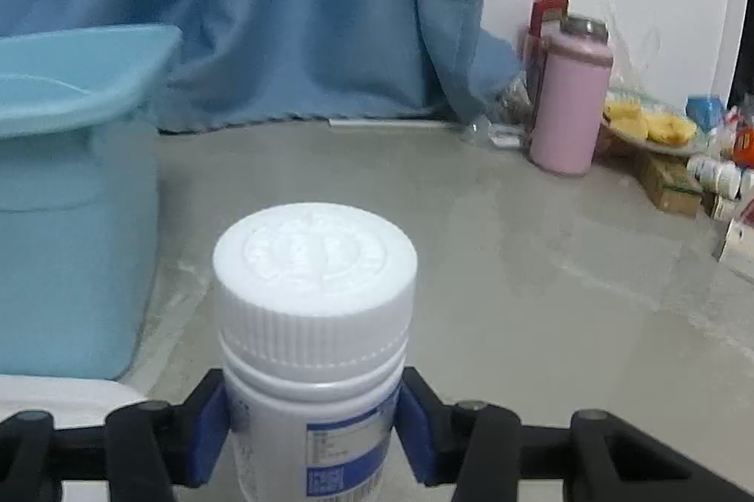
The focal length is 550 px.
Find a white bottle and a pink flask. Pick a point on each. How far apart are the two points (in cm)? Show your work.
White bottle: pixel (314, 283), depth ≈ 10.5 cm
Pink flask: pixel (573, 86), depth ≈ 56.5 cm
Gap in the image plane ≈ 35.5 cm
Depth gap = 56.5 - 10.5 = 46.0 cm
Distance = √(gap in the image plane² + depth gap²) = √(35.5² + 46.0²) = 58.1 cm
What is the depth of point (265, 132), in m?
0.70
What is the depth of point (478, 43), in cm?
68.4
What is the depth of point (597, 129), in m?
0.60
